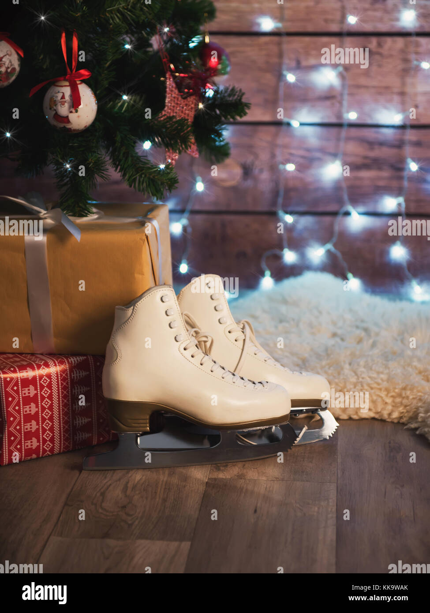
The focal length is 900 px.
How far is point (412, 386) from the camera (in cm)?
137.3
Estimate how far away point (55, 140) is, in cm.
125.5
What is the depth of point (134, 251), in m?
1.248
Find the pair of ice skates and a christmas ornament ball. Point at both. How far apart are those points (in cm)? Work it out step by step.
Pair of ice skates: at (200, 385), depth ~ 120.3 cm
Christmas ornament ball: at (66, 109), depth ~ 121.0 cm
Offset across the image ~ 41.3 cm
Depth offset = 121.0 - 120.3 = 0.7 cm
Distance = sqrt(offset across the image**2 + depth offset**2) = sqrt(41.3**2 + 0.7**2) = 41.3 cm
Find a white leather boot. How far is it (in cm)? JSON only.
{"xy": [177, 374], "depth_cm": 119.9}
